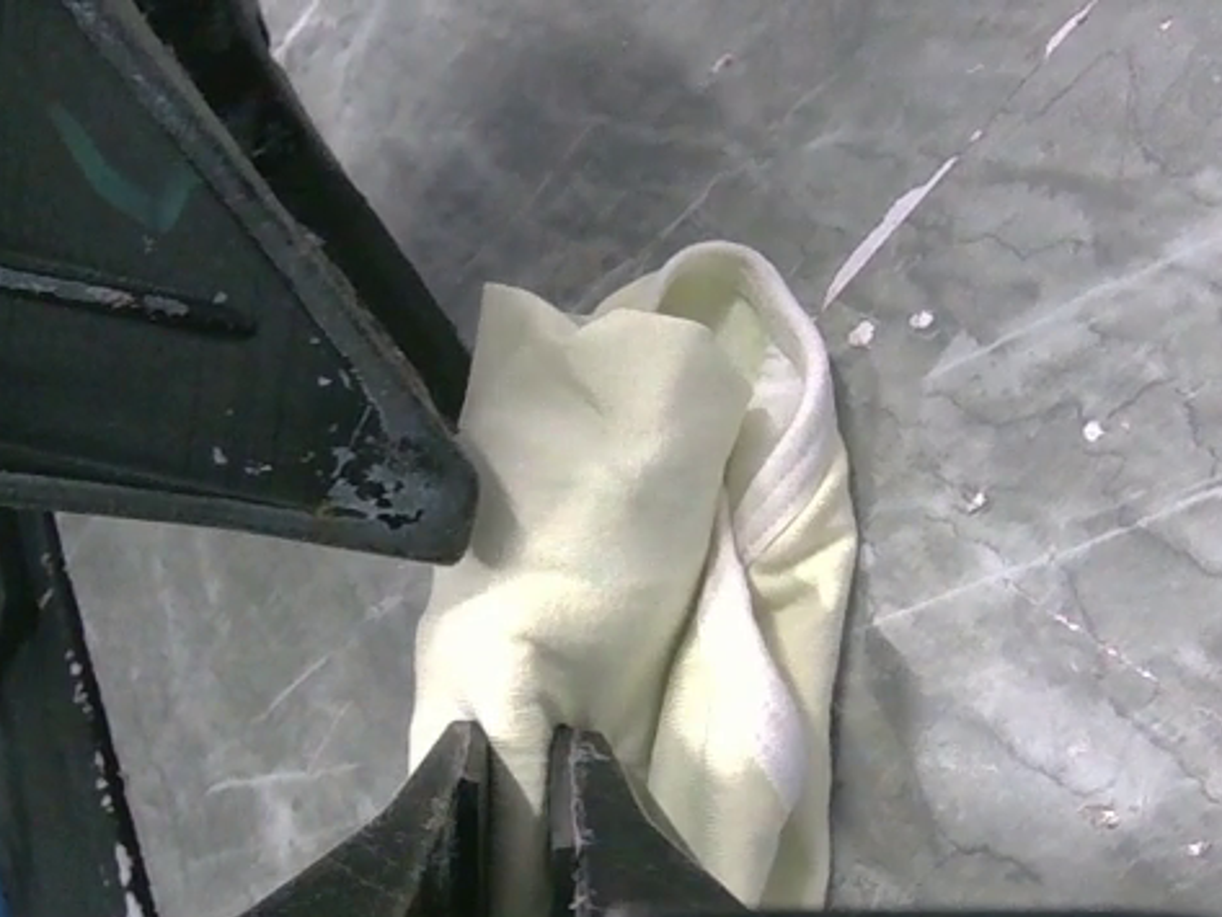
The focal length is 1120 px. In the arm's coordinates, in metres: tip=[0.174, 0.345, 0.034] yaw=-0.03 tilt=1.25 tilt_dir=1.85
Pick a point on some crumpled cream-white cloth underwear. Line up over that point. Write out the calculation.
Crumpled cream-white cloth underwear: pixel (662, 582)
Going straight down, the gripper lands at: (649, 772)
Offset right in the image ≈ 0.018 m
Offset up in the image ≈ 0.021 m
Image right, in the arm's axes = (cos(yaw), sin(yaw)) = (cos(-0.03), sin(-0.03)) = (1.000, -0.030)
Image up, in the arm's axes = (-sin(yaw), cos(yaw)) = (0.030, 1.000)
Move = offset right * image right + offset up * image up = 0.018 * (1.000, -0.030) + 0.021 * (0.030, 1.000) = (0.019, 0.020) m
Goal = tip + move = (0.174, 0.345) + (0.019, 0.020) = (0.193, 0.365) m
Length of the move = sqrt(0.019^2 + 0.020^2) = 0.028 m
Lined up before the move (within 0.02 m)? 0.028 >= 0.02, so no
